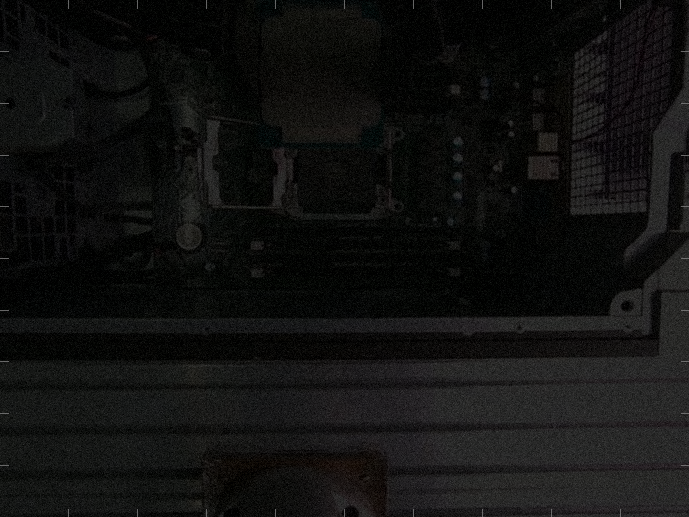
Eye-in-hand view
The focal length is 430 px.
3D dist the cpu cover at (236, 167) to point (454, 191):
6.7 in.
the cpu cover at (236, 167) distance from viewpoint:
12.9 in.
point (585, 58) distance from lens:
11.0 in.
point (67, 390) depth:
13.9 in.
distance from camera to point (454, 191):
13.1 in.
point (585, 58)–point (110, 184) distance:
14.2 in.
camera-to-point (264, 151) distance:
12.9 in.
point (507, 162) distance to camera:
13.1 in.
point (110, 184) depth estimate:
13.4 in.
